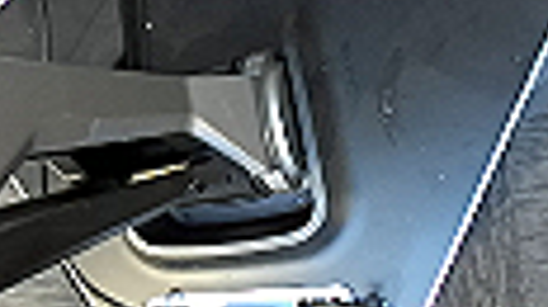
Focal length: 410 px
Checking: how far is the spot at pixel <125, 30> from my camera right now, in centimeters? A rough figure will do. Digits only. 47
Give me the depth of the spot at pixel <238, 129>. (in centimeters) A rough figure will do. Digits only. 29
Could you estimate how far the spot at pixel <422, 30> is from the camera, in centimeters? A rough figure will do. Digits only. 37
How far into the scene is the spot at pixel <290, 101>, counting from the camera, in centimeters? A rough figure will do. Digits only. 36
Along the viewing direction, how far away is the spot at pixel <54, 257>, in centimeters? A rough figure will do. Digits only. 15
depth from camera for the spot at pixel <186, 115>
(in centimeters) A rough figure will do. Digits only. 24
what depth is the spot at pixel <427, 82> at
(in centimeters) A rough figure will do. Digits only. 37
